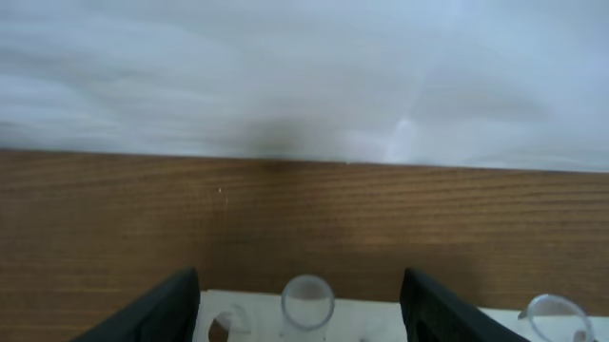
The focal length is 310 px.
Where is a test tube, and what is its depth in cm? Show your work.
Location: (299, 304)
Opposite edges: (282, 308), (333, 308)
Span in the image = 333 − 282 = 51 px
Real span ≈ 2.2 cm
Distance = focal length × real span / span in the image = 310 × 2.2 / 51 = 13.4 cm
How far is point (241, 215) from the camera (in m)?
0.26
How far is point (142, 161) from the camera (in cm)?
29.3
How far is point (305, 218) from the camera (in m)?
0.26
